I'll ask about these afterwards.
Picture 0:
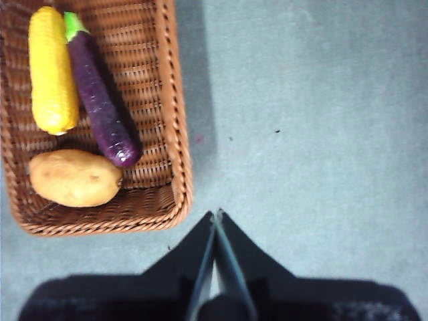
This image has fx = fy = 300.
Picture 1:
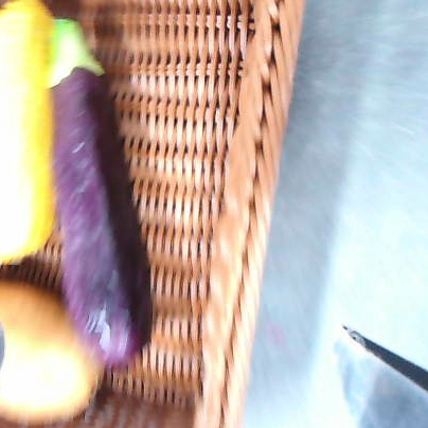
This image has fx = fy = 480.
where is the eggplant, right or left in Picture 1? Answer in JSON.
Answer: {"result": "left"}
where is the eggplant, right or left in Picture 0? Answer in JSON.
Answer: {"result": "left"}
